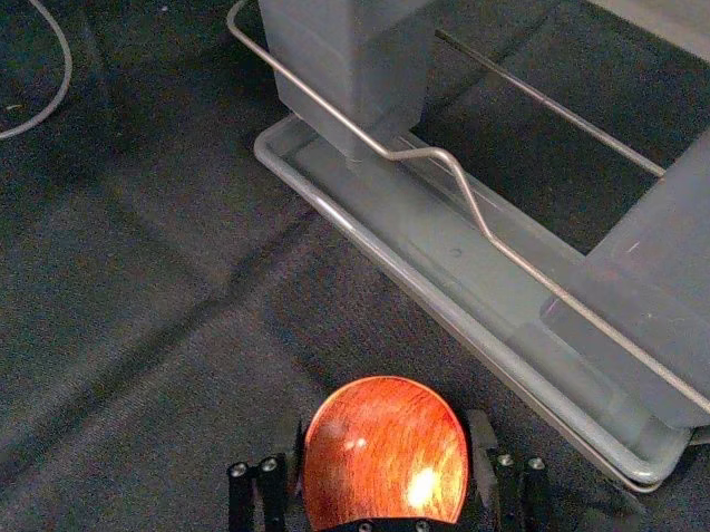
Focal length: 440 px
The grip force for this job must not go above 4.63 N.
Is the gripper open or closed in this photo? Closed on an object
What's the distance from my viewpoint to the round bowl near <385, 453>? 166 millimetres
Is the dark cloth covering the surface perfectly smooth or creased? Creased
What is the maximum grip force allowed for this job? The maximum grip force allowed is 4.63 N.
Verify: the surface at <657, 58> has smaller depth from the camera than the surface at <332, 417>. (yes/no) no
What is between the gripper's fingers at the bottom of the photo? A shiny, round, orange-red object
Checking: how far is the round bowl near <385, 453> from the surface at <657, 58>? 311 millimetres
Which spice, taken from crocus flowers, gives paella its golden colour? Saffron gives paella its golden colour.
